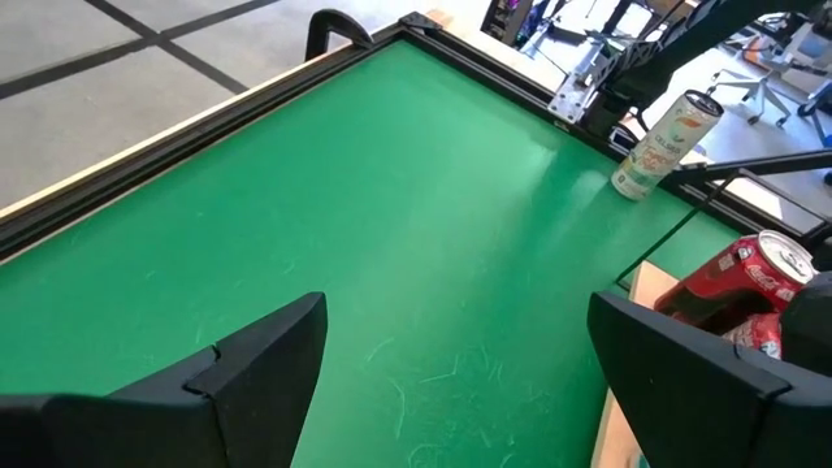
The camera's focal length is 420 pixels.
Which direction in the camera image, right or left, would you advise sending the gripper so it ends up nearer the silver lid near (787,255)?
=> Right.
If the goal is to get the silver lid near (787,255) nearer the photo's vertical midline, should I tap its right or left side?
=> Right.
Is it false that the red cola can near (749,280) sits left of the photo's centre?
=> Yes.
